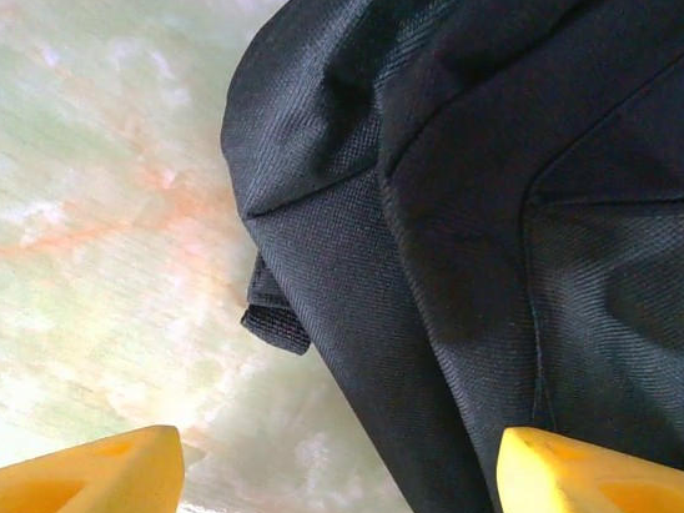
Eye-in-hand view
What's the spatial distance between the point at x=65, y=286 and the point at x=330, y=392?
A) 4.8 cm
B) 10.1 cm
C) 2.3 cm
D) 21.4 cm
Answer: B
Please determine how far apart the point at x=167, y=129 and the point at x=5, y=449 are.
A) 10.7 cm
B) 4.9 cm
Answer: A
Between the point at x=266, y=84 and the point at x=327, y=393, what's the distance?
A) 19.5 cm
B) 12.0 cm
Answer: B
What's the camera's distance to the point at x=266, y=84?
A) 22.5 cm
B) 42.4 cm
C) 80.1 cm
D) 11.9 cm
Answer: D
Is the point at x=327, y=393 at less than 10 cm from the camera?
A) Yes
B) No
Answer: B
